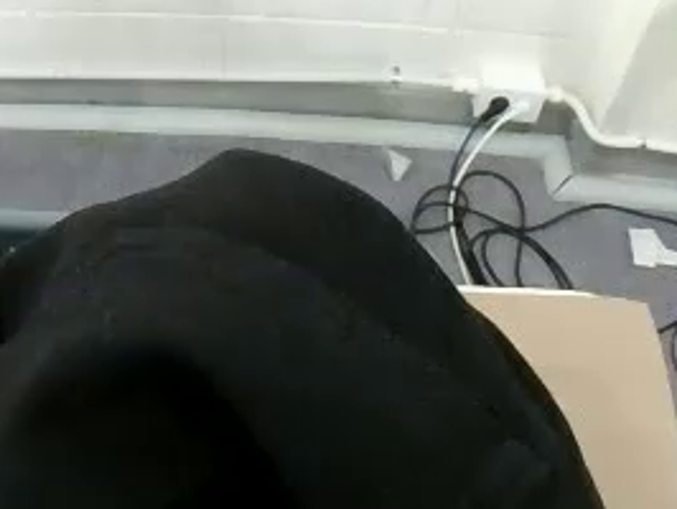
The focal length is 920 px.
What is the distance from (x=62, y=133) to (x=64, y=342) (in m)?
1.63

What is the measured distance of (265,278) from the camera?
0.550ft

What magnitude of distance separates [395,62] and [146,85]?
1.547 ft

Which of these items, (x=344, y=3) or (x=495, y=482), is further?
(x=344, y=3)

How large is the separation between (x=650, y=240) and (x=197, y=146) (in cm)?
88.3

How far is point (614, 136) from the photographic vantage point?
170.0cm

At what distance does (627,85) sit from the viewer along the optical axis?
1.60 m

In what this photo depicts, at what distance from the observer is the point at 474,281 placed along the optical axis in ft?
5.30

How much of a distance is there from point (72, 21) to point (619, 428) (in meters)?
1.36

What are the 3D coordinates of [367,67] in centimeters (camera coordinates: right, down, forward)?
(6.1, -34.6, 169.1)

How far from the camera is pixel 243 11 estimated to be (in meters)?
1.57

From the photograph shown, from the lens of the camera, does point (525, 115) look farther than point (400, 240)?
Yes

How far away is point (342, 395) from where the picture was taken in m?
0.17

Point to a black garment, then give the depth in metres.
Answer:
(235, 479), 0.168 metres

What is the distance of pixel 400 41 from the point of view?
1636mm

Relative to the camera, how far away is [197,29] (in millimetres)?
1596

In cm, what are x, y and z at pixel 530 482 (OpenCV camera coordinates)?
(3.9, 4.4, 17.6)

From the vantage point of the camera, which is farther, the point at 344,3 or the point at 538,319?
the point at 344,3
